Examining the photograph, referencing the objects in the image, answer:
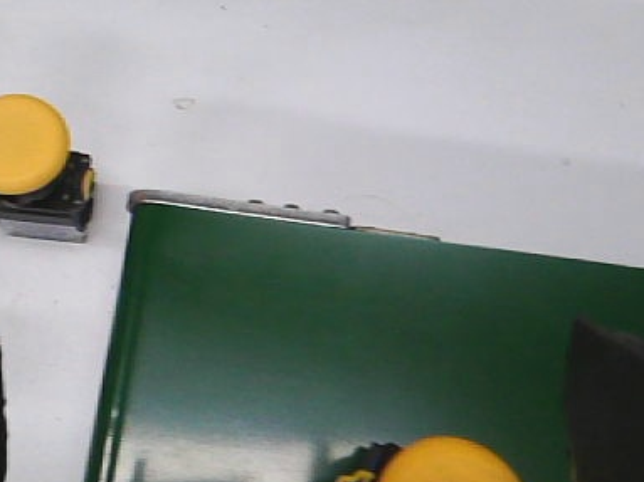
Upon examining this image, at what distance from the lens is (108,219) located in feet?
1.170

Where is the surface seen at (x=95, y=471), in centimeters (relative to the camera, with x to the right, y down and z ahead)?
(-7.3, 7.4, 26.7)

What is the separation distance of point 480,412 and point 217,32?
217 mm

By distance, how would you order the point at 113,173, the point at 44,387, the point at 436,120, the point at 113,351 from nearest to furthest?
the point at 113,351 → the point at 44,387 → the point at 113,173 → the point at 436,120

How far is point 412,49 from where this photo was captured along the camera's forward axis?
0.400 meters

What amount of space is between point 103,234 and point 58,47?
0.314ft

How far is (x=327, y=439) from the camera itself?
10.91 inches

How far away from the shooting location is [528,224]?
0.378 m

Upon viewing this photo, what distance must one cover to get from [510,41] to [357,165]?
0.104m

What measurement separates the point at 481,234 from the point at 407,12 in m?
0.118

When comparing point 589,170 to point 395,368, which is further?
point 589,170

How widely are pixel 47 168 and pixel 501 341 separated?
17.0 centimetres

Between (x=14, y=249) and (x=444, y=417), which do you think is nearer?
(x=444, y=417)

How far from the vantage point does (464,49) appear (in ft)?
1.323

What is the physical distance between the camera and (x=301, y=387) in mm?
281

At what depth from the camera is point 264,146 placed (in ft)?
1.232

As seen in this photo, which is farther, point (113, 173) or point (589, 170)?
point (589, 170)

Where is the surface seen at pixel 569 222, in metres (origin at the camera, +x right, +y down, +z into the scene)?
(0.112, -0.009, 0.380)

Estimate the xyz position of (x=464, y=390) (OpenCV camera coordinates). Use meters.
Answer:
(0.048, 0.051, 0.286)

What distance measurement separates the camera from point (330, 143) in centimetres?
38.0

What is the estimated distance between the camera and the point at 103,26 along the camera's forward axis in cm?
38.5

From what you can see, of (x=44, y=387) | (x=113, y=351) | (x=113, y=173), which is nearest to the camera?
(x=113, y=351)

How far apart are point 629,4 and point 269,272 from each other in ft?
0.834
